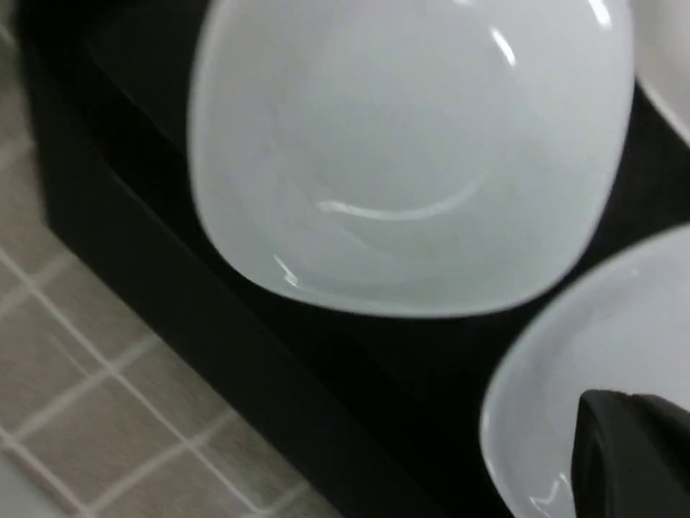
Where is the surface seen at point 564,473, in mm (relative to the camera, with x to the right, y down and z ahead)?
(78, 76, 226)

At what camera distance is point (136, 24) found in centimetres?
19.9

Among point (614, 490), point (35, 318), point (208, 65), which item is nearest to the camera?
point (614, 490)

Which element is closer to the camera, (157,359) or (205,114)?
(205,114)

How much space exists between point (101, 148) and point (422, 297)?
10.0cm

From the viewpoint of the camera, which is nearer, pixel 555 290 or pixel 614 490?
pixel 614 490

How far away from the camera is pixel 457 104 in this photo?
7.87 inches

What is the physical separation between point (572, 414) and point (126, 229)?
0.161 meters

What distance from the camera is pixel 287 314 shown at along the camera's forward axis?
20.3 cm

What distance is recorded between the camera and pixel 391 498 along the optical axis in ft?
0.681

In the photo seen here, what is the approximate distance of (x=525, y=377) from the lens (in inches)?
7.73

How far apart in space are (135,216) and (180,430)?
0.267 ft

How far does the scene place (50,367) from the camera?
0.220 metres

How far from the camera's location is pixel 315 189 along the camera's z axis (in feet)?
0.658

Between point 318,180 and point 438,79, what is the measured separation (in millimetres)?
48

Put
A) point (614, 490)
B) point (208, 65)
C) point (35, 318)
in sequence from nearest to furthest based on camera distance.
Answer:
point (614, 490)
point (208, 65)
point (35, 318)

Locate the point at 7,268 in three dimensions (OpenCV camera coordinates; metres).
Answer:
(-0.106, 0.003, 0.212)

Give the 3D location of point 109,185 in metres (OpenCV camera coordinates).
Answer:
(-0.065, -0.020, 0.184)

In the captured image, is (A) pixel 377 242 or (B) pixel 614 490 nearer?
(B) pixel 614 490

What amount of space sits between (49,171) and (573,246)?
5.86 inches

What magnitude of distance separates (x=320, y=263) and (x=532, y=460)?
0.098 m

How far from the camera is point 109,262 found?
0.622ft

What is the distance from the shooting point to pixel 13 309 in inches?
8.45
